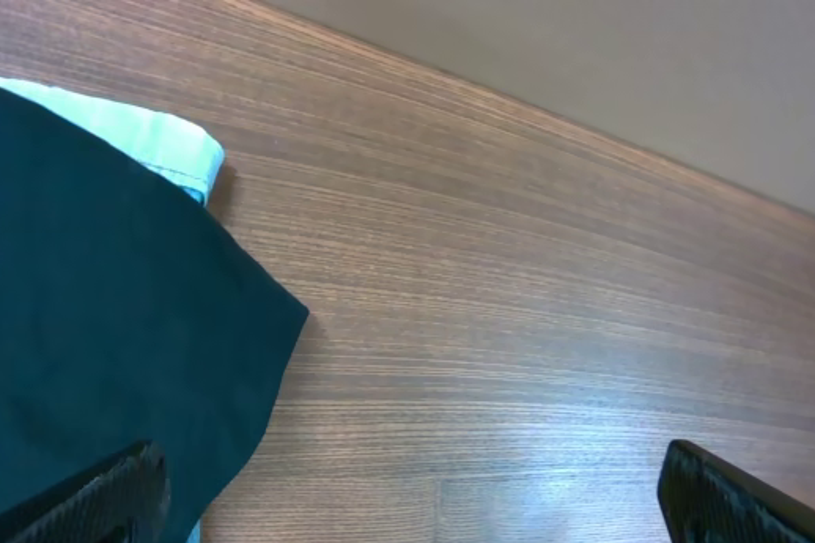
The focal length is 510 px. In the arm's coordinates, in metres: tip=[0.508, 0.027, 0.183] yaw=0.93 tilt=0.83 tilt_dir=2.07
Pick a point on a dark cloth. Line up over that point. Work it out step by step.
Dark cloth: at (107, 328)
Where the gripper would land: (259, 441)
Gap right in the image: about -0.066 m
Gap up in the image: about 0.039 m
Image right, in the arm's axes = (cos(yaw), sin(yaw)) = (cos(0.93), sin(0.93)) = (0.598, 0.802)
Image up, in the arm's axes = (-sin(yaw), cos(yaw)) = (-0.802, 0.598)
Move = gap right * image right + gap up * image up = -0.066 * (0.598, 0.802) + 0.039 * (-0.802, 0.598) = (-0.071, -0.030) m
New position = tip + move = (0.508, 0.027) + (-0.071, -0.030) = (0.437, -0.003) m
Distance to move = sqrt((-0.071)^2 + (-0.030)^2) = 0.077 m
Already lined up (within 0.02 m)? 0.077 >= 0.02, so no
